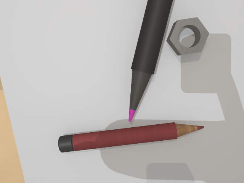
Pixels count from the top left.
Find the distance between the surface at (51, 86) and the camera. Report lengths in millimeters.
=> 196 mm.
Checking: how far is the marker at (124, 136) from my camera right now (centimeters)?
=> 18.7 cm.
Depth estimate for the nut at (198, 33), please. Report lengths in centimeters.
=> 18.2 cm.
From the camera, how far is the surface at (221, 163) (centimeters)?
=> 20.3 cm.
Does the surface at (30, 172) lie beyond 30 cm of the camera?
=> No.
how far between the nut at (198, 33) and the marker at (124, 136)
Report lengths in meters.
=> 0.097 m.
